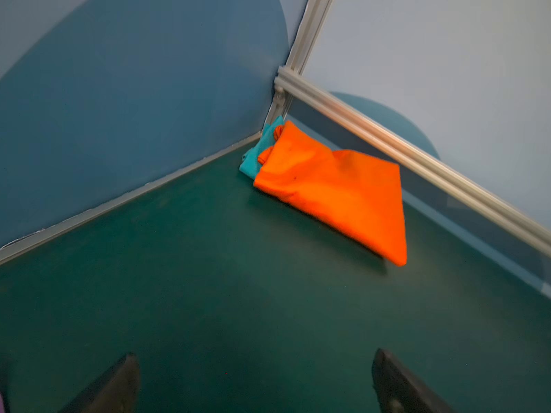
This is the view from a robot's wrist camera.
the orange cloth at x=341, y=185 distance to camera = 31.8 cm.
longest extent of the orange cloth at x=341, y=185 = 21.0 cm.
